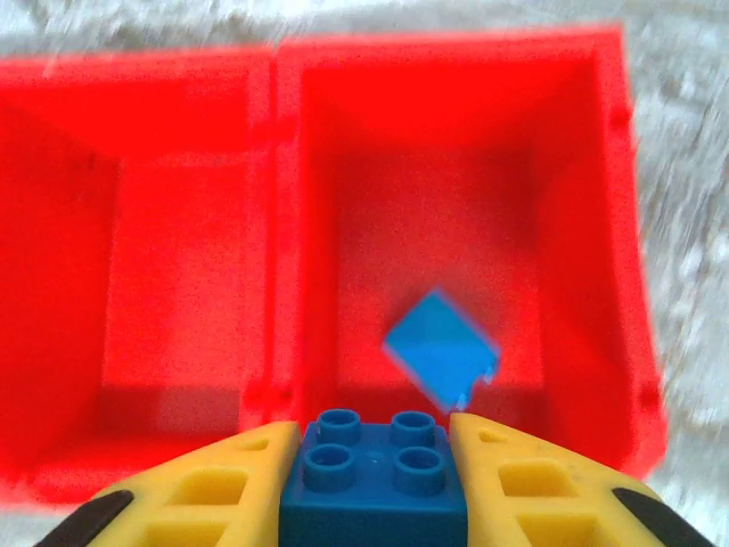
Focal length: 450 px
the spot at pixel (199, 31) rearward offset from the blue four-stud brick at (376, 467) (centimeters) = 18
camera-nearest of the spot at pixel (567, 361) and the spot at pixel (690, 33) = spot at pixel (567, 361)
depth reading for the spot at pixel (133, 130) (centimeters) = 21
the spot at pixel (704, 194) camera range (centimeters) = 22
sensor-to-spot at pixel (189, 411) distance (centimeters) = 22
